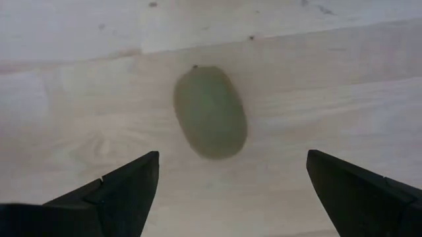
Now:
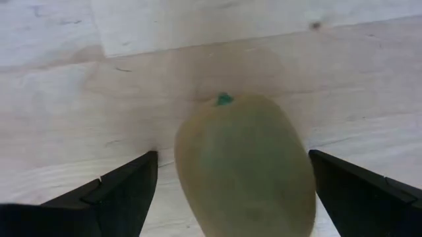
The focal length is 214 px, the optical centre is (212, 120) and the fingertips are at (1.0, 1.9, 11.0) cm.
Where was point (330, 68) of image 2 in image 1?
[260, 62]
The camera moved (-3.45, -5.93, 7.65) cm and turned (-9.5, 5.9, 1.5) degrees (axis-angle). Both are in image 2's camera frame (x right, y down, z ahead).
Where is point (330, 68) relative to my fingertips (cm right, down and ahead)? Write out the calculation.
Same point in image 1: (260, 62)
Lens distortion: small
Without the rotation = (260, 62) rotated by (9.5, -5.9, -1.5) degrees = (237, 22)
Shift in x = 237 − 330 = -93 px
Pixels from centre = 237 − 212 = 25 px
Depth = (focal length × move right − pixels from centre × move ahead) ÷ shift = (214 × (-3.45) − 25 × 7.65) ÷ (-93) = (-738.3 − 191.25) ÷ (-93) = -929.55 ÷ (-93) = 10.0 cm
Right of the camera = (x − centre x) × depth ÷ focal length = (330 − 212) × 10.0 ÷ 214 = 5.5 cm
Down from the camera = (y − centre y) × depth ÷ focal length = (68 − 120) × 10.0 ÷ 214 = -2.4 cm
From the fingertips = (right, down, depth) − fingertips = (5.5, -2.4, 10.0) − (1.0, 1.9, 11.0) = (4.5, -4.3, -1.0) cm
Is that point where the fingertips would close? no
